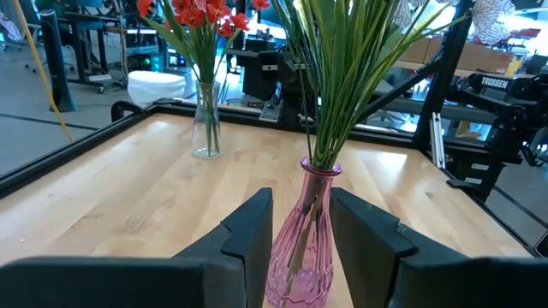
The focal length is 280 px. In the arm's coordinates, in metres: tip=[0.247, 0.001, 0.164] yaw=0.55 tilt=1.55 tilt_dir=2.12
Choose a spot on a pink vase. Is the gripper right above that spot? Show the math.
Pink vase: at (300, 278)
Going straight down, the gripper lands: below the picture
Gap right in the picture: about 0.027 m
Gap up in the picture: about 0.100 m
Picture right, in the arm's axes = (cos(yaw), sin(yaw)) = (cos(0.55), sin(0.55)) = (0.853, 0.523)
Picture up, in the arm's axes = (-sin(yaw), cos(yaw)) = (-0.523, 0.853)
Move = gap right * picture right + gap up * picture up = 0.027 * (0.853, 0.523) + 0.100 * (-0.523, 0.853) = (-0.029, 0.099) m
New position = tip + move = (0.247, 0.001) + (-0.029, 0.099) = (0.218, 0.100) m
Distance to move = sqrt((-0.029)^2 + 0.099^2) = 0.103 m
Lined up (within 0.02 m)? 0.103 >= 0.02, so no
